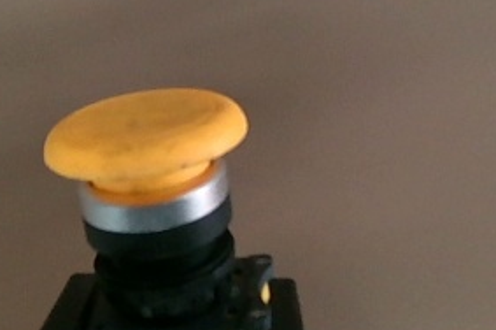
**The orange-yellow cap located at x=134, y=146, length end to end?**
~4.1 cm

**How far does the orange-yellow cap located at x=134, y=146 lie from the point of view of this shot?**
~13.2 cm

